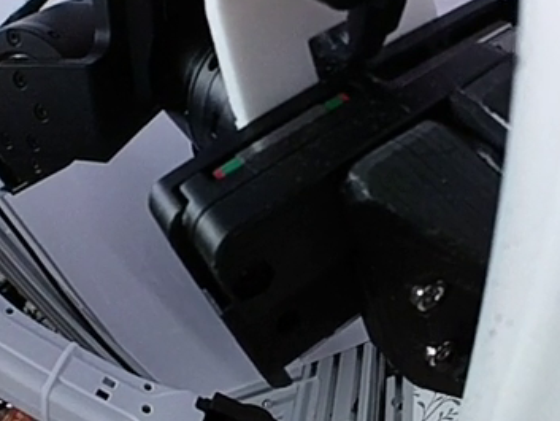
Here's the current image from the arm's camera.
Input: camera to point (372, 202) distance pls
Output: Approx. 0.083 metres.
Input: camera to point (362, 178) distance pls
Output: Approx. 0.084 metres.
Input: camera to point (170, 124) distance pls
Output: Approx. 0.477 metres.
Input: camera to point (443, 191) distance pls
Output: Approx. 0.081 metres.
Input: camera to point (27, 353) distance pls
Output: Approx. 0.322 metres.
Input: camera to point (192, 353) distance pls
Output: Approx. 0.623 metres.
